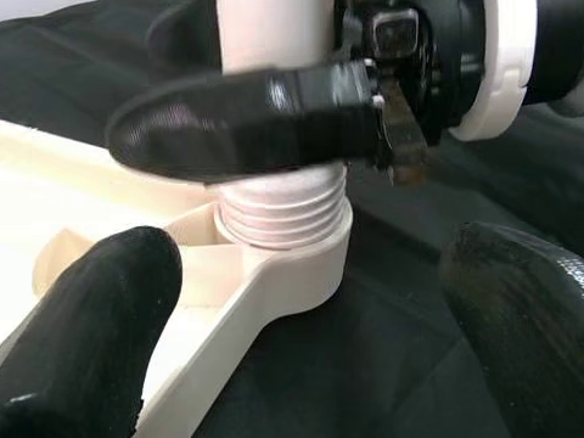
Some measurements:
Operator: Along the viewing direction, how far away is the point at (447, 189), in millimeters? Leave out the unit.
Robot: 279
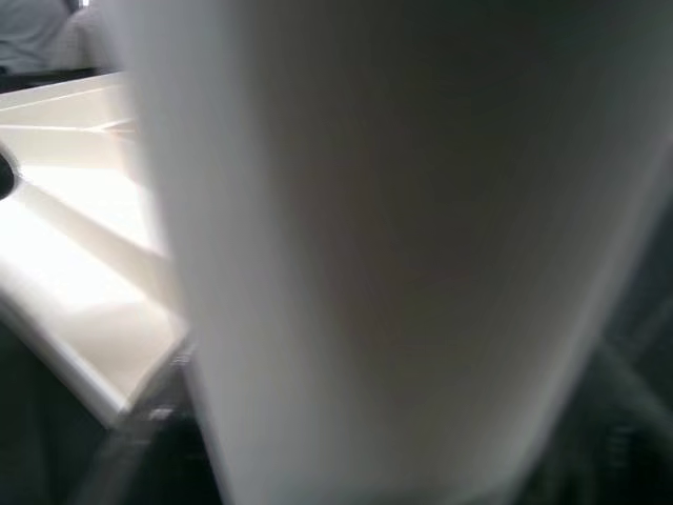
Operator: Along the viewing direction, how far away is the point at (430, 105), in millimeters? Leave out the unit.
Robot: 45
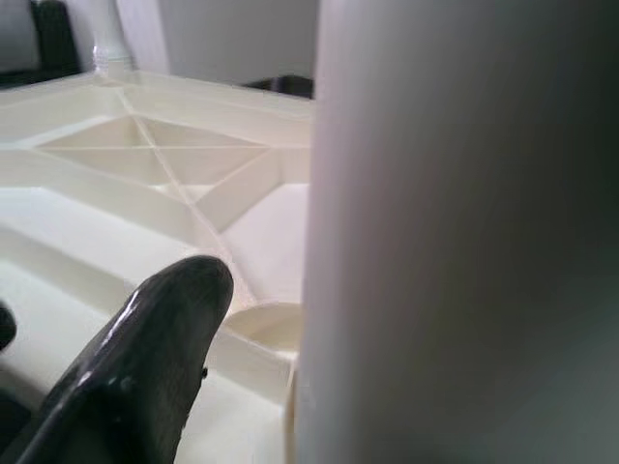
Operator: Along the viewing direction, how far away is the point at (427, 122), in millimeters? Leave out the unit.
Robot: 49
